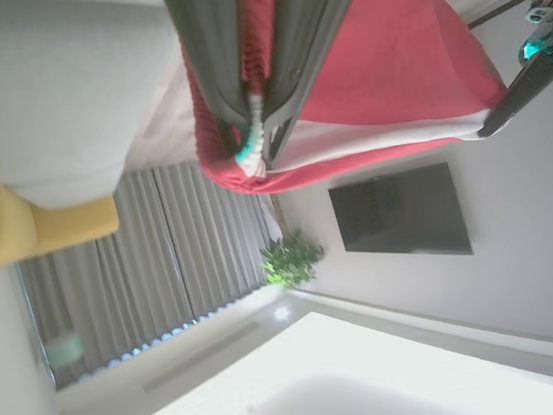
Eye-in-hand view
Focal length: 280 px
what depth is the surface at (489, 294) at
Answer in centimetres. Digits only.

229

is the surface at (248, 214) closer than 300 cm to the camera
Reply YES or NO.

NO

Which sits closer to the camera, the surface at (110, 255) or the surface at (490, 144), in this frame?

surface at (490, 144)

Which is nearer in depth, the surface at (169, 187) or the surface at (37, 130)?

surface at (37, 130)

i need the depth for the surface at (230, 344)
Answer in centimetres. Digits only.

359

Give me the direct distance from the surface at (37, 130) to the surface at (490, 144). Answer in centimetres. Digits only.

248

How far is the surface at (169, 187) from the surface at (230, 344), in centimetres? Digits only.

213

